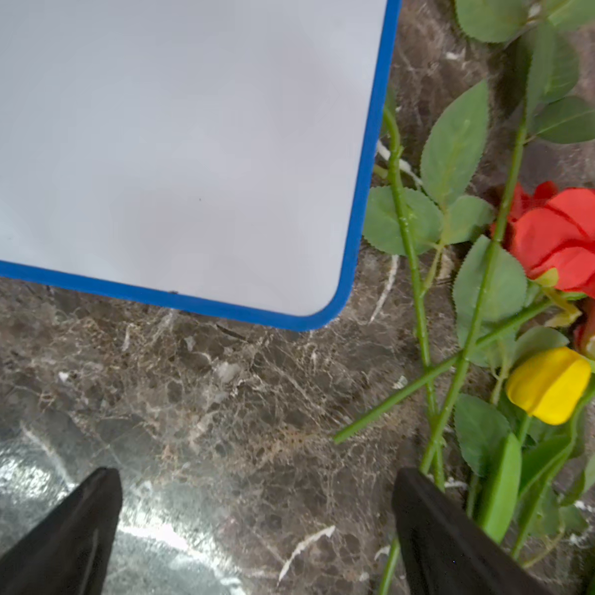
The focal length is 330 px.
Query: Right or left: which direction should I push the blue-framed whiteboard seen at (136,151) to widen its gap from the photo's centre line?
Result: Left
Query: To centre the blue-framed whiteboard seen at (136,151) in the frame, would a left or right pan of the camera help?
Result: Left
